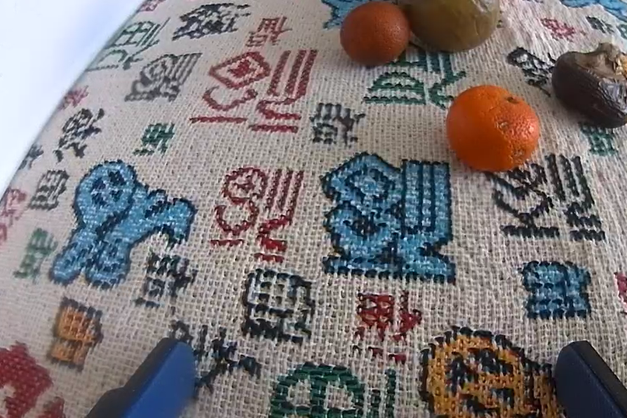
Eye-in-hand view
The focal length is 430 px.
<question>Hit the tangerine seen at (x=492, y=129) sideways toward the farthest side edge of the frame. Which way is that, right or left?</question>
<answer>left</answer>
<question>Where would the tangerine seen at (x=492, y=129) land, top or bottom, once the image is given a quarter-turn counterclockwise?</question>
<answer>top</answer>
